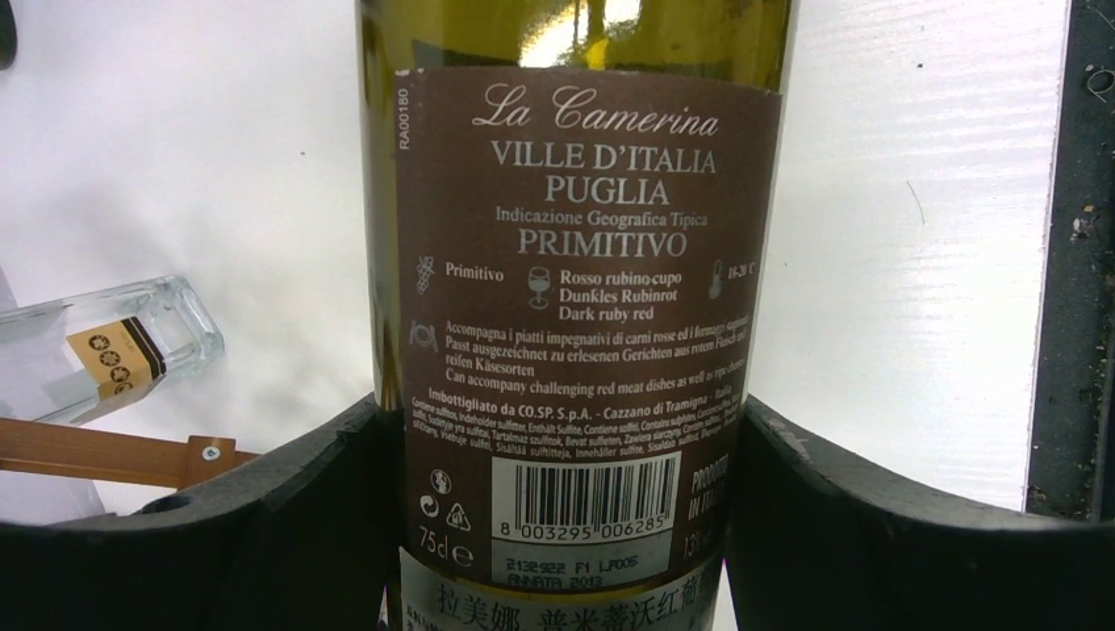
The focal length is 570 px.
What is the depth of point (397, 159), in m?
0.080
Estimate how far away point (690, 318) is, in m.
0.081
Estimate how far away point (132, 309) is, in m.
0.339
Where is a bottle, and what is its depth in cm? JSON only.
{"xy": [99, 345], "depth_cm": 31.6}
